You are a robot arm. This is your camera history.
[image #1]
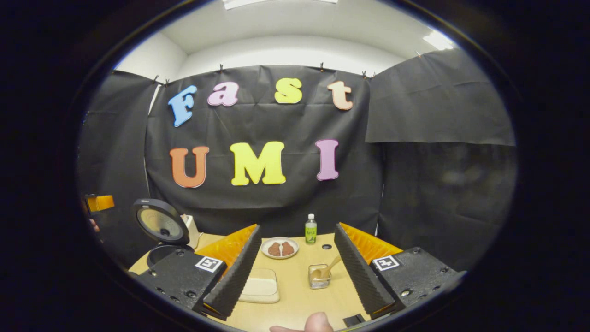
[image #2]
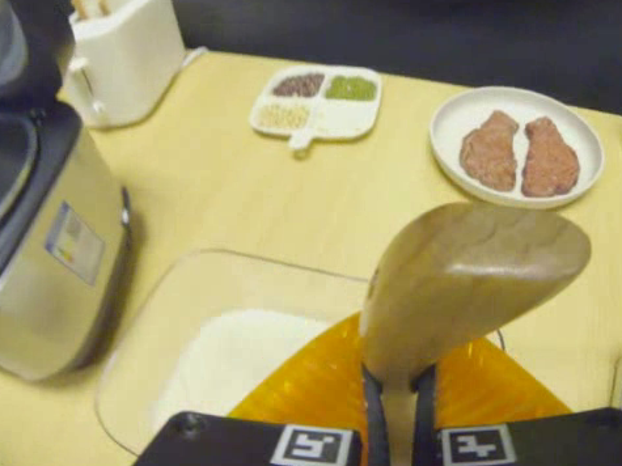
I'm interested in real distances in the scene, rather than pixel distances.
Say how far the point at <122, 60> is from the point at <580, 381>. 61.8 centimeters.
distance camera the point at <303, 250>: 39.7 centimeters.
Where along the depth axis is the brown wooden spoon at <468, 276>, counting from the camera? 7.3 centimeters.
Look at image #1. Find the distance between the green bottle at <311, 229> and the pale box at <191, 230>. 67.5 centimeters.
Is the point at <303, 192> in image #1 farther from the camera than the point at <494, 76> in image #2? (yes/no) Yes.
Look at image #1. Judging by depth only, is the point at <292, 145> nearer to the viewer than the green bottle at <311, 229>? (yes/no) No.
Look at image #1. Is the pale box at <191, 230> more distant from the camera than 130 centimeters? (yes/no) No.
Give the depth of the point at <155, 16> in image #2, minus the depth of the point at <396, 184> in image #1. -37.3 centimeters.
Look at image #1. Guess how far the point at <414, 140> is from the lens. 59.2 centimeters.
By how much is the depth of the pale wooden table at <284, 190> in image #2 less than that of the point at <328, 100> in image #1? 54.3 centimeters.
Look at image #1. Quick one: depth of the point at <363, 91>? 102.3 centimeters.
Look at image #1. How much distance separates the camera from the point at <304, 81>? 96.0 centimeters.
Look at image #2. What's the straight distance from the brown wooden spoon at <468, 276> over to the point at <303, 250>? 32.5 centimeters.
